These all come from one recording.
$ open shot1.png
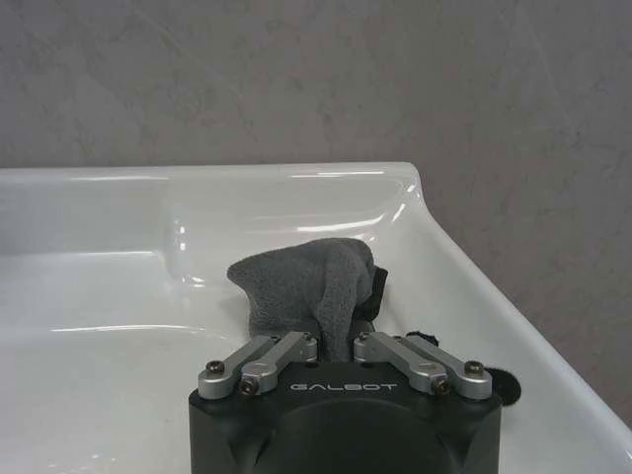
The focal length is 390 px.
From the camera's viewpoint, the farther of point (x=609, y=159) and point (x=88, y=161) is point (x=609, y=159).
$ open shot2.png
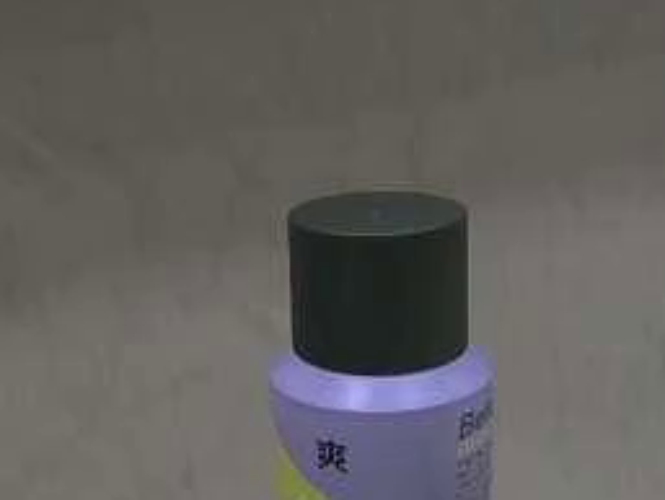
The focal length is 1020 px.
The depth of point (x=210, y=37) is 40 centimetres.
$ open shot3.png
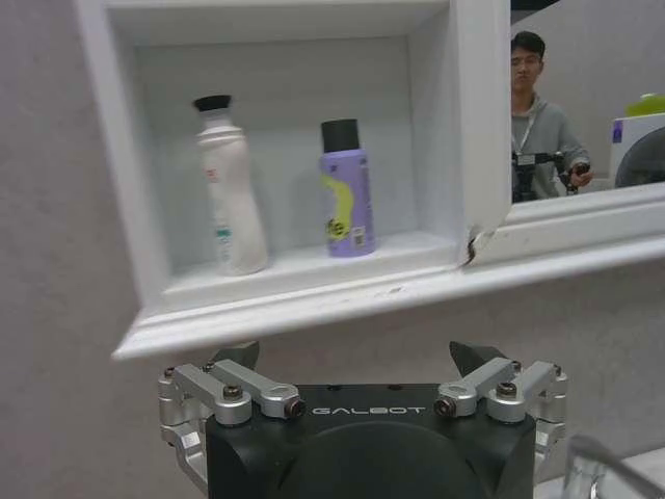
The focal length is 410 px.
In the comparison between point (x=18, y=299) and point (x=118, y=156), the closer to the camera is point (x=118, y=156).
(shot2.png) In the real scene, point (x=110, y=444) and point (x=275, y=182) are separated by 12 centimetres, point to point.
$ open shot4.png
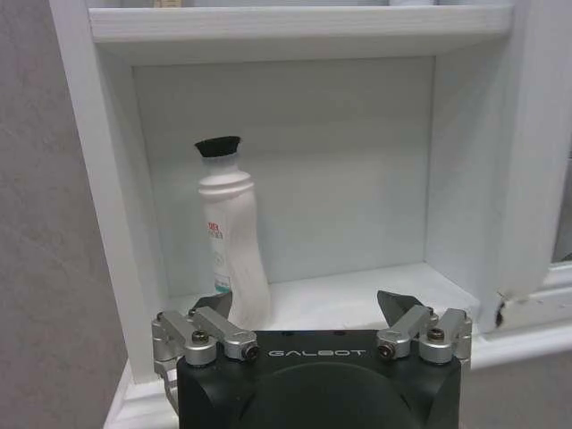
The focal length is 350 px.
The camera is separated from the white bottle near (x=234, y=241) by 25 centimetres.
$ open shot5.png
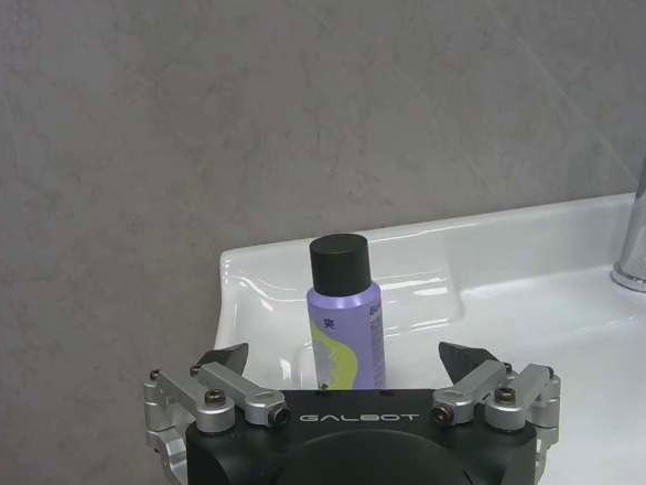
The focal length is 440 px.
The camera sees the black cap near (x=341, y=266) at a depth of 23 centimetres.
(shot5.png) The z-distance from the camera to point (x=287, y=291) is 39 centimetres.
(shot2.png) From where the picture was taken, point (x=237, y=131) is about 41 centimetres away.
